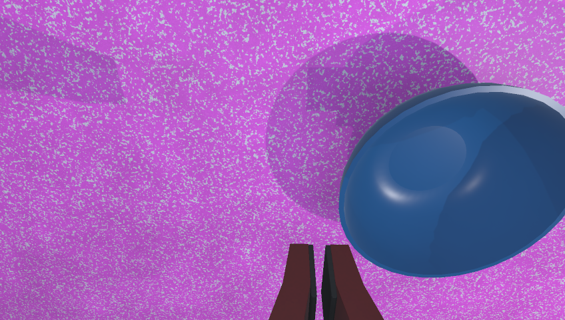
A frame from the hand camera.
I want to know the distance between the gripper fingertips and the bowl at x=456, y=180. I need it in cm. Answer: 16
I want to know the distance between the gripper fingertips and the spot at x=310, y=226. I need it in cm. Answer: 14
I want to know the distance between the gripper fingertips and the spot at x=12, y=273. I need it in cm. Answer: 33
I want to know the distance between the gripper fingertips and the spot at x=503, y=298. I need it in cm. Answer: 28
